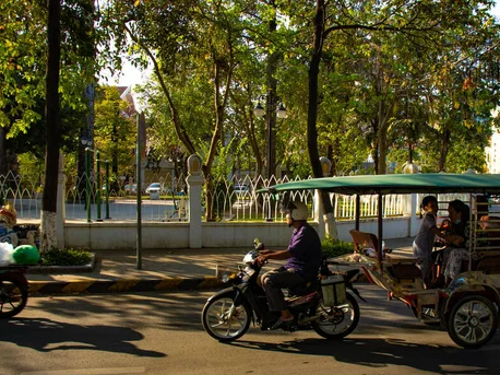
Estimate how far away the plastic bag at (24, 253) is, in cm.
727.0
